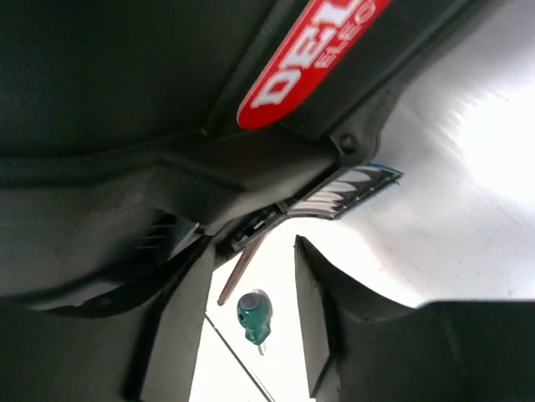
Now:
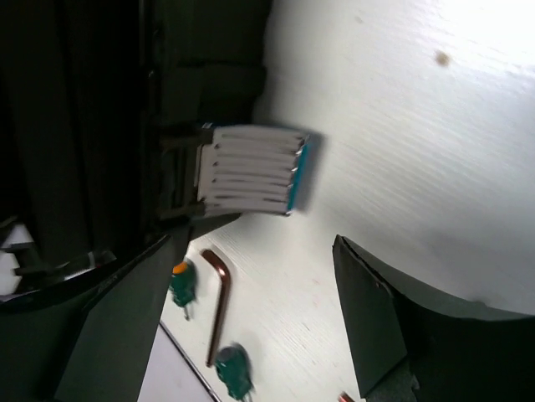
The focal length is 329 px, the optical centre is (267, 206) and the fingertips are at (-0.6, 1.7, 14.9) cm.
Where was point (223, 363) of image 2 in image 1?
[247, 311]
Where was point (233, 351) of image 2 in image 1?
[258, 299]
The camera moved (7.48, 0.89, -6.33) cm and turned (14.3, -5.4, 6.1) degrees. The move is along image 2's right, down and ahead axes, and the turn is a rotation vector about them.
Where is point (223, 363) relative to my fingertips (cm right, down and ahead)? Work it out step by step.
Match in image 1: (247, 311)
Lens distortion: small
Corrected for the turn = (247, 311) rotated by (-14.3, 5.4, -6.1) degrees = (295, 412)
Parallax in x = 295 − 223 = 72 px
Pixels from centre = 295 − 267 = 28 px
Depth = (focal length × move right − pixels from centre × move ahead) / parallax = (329 × 7.48 − 28 × (-6.33)) / 72 = (2460.92 − (-177.24)) / 72 = 2638.16 / 72 = 36.6 cm
Right of the camera ≈ -5.0 cm
Down from the camera ≈ 17.8 cm
From the fingertips = (right, down, depth) − fingertips = (-5.0, 17.8, 36.6) − (-0.6, 1.7, 14.9) = (-4.4, 16.1, 21.7) cm
Between the fingers? no
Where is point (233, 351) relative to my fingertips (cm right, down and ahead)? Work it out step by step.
Match in image 1: (258, 299)
Lens distortion: small
Corrected for the turn = (258, 299) rotated by (-14.3, 5.4, -6.1) degrees = (306, 396)
Parallax in x = 306 − 233 = 73 px
Pixels from centre = 306 − 267 = 39 px
Depth = (focal length × move right − pixels from centre × move ahead) / parallax = (329 × 7.48 − 39 × (-6.33)) / 73 = (2460.92 − (-246.87)) / 73 = 2707.79 / 73 = 37.1 cm
Right of the camera ≈ -3.9 cm
Down from the camera ≈ 16.5 cm
From the fingertips = (right, down, depth) − fingertips = (-3.9, 16.5, 37.1) − (-0.6, 1.7, 14.9) = (-3.3, 14.8, 22.2) cm
Between the fingers? no
